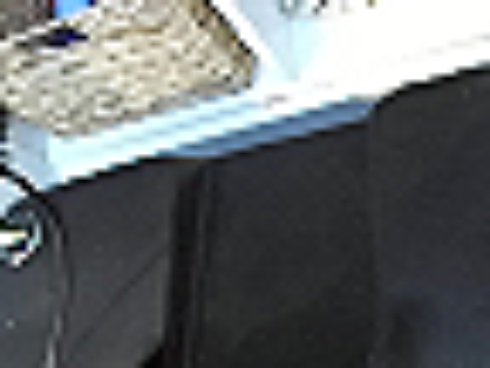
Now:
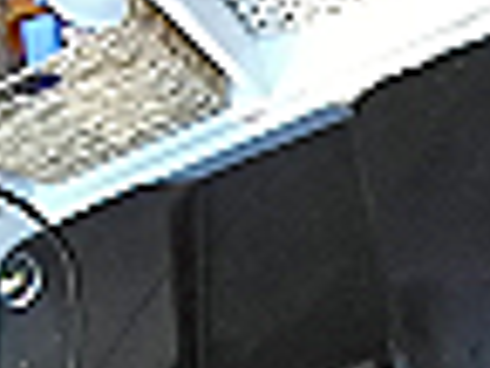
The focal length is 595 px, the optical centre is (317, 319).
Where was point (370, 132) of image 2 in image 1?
[386, 138]
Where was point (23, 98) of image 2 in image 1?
[47, 51]
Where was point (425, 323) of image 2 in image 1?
[411, 341]
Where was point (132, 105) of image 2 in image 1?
[154, 72]
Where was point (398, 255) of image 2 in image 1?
[394, 268]
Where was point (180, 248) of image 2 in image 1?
[181, 227]
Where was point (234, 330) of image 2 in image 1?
[224, 317]
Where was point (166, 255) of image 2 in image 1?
[167, 233]
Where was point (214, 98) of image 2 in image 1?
[239, 76]
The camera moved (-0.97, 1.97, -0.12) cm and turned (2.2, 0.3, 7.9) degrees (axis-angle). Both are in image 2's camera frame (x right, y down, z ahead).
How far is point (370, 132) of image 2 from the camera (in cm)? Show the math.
Match in image 1: (386, 138)
Lens distortion: small
Without the rotation = (386, 138) rotated by (-2.2, -0.3, -7.9) degrees = (358, 155)
Shift in y = 155 - 132 = 23 px
Pixels from centre = 155 - 319 = -164 px
Depth = (focal length * move down - pixels from centre * move ahead) / shift = (595 * 1.97 - (-164) * (-0.12)) / 23 = (1172.15 - 19.68) / 23 = 1152.47 / 23 = 50.1 cm
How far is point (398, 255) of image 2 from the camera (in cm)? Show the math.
Match in image 1: (394, 268)
Lens distortion: small
Without the rotation = (394, 268) rotated by (-2.2, -0.3, -7.9) degrees = (384, 281)
Shift in y = 281 - 255 = 26 px
Pixels from centre = 281 - 319 = -38 px
Depth = (focal length * move down - pixels from centre * move ahead) / shift = (595 * 1.97 - (-38) * (-0.12)) / 26 = (1172.15 - 4.56) / 26 = 1167.59 / 26 = 44.9 cm
